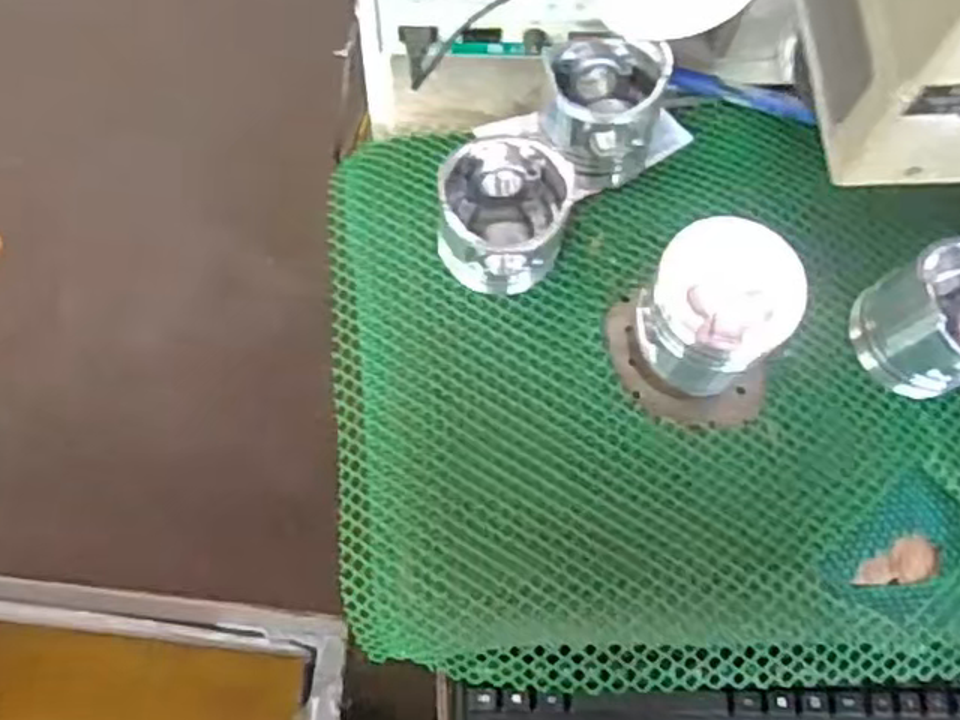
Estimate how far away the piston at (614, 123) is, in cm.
68.3
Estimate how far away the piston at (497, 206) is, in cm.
64.0
